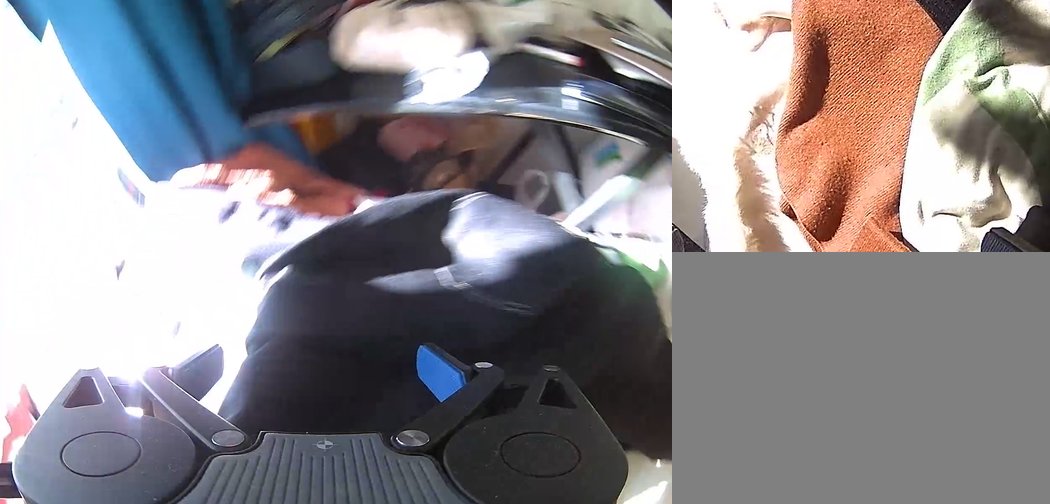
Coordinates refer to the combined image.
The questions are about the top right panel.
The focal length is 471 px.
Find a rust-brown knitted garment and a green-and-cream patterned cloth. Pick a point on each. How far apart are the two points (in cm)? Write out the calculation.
Rust-brown knitted garment: at (854, 106), depth ≈ 31.6 cm
Green-and-cream patterned cloth: at (1005, 93), depth ≈ 27.0 cm
Gap in the image plane ≈ 9.0 cm
Depth gap = 31.6 - 27.0 = 4.6 cm
Straight-line distance = sqrt(gap in the image plane^2 + depth gap^2) = sqrt(9.0^2 + 4.6^2) = 10.1 cm
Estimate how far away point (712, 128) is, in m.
0.354
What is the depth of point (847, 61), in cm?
30.9
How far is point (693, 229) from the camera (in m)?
0.395
